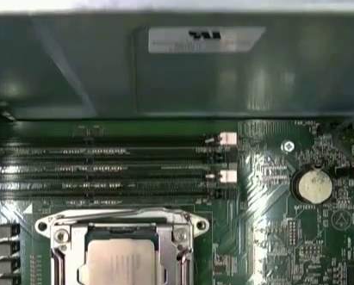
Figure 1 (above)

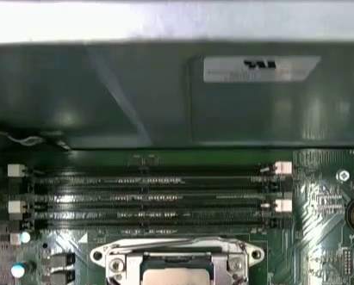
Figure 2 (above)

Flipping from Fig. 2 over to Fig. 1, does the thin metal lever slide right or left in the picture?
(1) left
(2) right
1

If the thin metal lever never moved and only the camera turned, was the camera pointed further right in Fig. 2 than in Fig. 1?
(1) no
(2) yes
1

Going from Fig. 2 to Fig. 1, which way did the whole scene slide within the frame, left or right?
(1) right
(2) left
2

